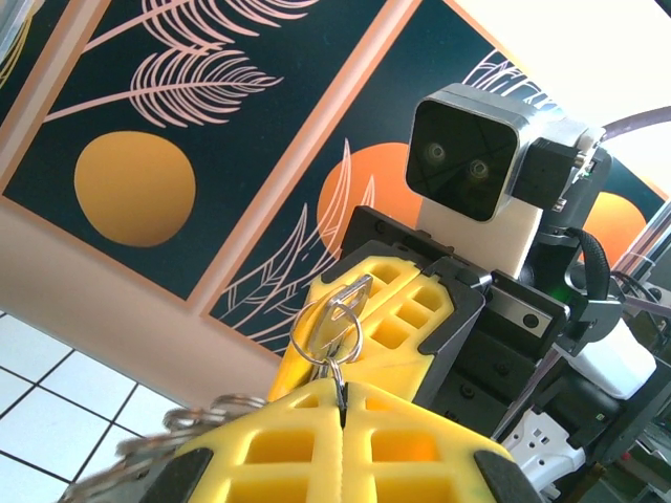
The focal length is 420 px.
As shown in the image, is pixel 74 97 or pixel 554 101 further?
pixel 554 101

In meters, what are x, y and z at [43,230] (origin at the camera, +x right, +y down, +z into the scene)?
(-0.443, -0.036, 0.628)

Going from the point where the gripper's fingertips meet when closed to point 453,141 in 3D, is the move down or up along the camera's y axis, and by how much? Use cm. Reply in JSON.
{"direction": "up", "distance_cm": 7.6}

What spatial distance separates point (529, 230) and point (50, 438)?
52.7cm

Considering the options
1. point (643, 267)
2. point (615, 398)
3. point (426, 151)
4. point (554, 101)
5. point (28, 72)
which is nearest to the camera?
point (426, 151)

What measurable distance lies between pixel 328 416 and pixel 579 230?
235 millimetres

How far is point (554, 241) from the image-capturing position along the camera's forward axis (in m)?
0.232

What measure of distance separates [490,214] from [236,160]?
21.15 inches

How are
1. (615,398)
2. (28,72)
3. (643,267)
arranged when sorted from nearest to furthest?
(615,398), (28,72), (643,267)

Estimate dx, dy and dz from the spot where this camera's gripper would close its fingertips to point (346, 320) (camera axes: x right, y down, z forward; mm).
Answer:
(3, -12, 43)

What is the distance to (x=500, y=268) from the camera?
0.597 feet

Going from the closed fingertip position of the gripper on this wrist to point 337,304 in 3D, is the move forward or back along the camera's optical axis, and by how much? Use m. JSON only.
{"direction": "forward", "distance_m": 0.044}

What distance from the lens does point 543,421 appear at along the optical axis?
1.464ft

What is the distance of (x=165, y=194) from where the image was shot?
63.8cm

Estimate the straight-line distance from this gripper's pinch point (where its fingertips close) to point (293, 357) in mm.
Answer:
37

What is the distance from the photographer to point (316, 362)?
0.122m

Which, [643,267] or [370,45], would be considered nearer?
[370,45]

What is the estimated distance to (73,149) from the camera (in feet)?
1.994

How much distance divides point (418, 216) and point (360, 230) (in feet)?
0.095

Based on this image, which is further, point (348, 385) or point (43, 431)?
point (43, 431)

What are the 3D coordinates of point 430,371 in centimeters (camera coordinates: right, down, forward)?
(3.1, 3.8, 13.3)

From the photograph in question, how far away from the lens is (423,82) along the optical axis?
634mm

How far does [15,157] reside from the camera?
23.66 inches

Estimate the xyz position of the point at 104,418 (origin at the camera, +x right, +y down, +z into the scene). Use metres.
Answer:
(-0.289, 0.208, 0.519)

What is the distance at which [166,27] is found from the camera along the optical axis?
58.1cm

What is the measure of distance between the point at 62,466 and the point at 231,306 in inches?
12.40

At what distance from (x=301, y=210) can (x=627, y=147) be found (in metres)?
0.560
